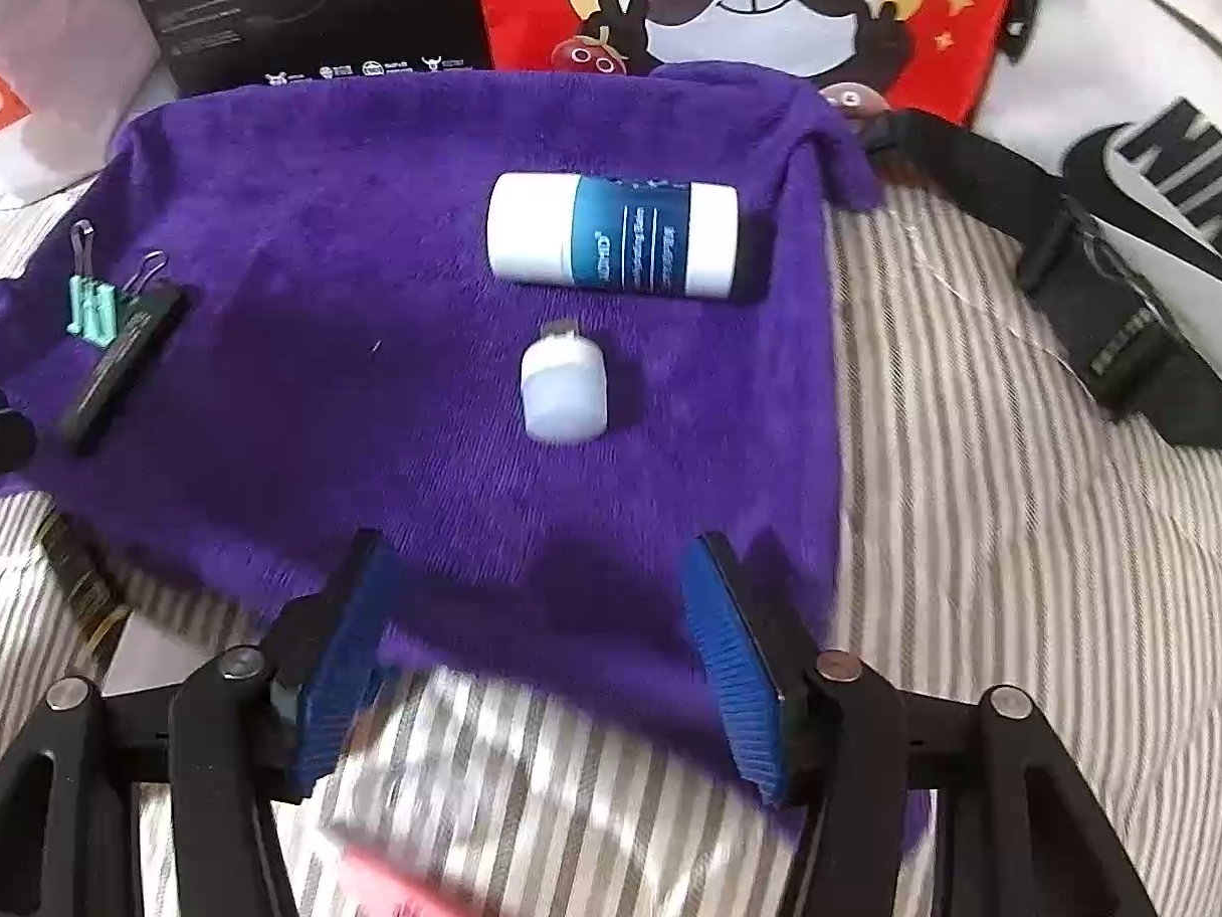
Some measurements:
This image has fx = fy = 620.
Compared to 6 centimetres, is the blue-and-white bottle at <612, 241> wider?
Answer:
no
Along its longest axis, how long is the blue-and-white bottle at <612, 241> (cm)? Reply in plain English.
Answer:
close to 7.6 centimetres
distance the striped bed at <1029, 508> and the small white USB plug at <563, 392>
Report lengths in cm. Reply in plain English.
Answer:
It comes to 15.1 centimetres.
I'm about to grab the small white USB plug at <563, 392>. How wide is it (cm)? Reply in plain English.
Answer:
roughly 2.3 centimetres
